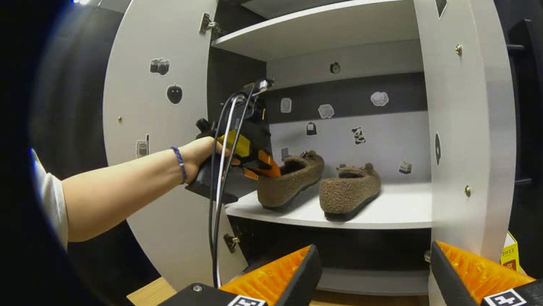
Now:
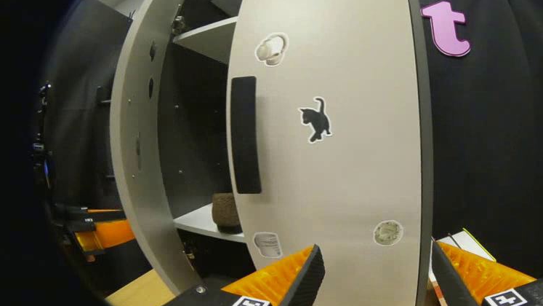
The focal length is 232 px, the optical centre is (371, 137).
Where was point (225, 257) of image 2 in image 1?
[273, 238]
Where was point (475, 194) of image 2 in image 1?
hidden
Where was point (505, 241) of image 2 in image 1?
[534, 228]
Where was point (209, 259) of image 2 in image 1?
[256, 242]
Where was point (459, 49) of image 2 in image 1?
hidden
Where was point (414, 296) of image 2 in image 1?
hidden
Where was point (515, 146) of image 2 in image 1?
out of view
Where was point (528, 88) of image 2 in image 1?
out of view
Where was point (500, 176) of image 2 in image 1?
[531, 163]
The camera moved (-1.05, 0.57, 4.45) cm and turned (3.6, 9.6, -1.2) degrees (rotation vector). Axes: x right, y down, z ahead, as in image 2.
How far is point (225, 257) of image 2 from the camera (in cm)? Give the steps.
In image 1: (273, 238)
Lens distortion: too large to triangulate
Depth by eye ≈ 48.9 cm
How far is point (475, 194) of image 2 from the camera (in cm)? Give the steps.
In image 1: hidden, so can't triangulate
Depth by eye ≈ 78.8 cm
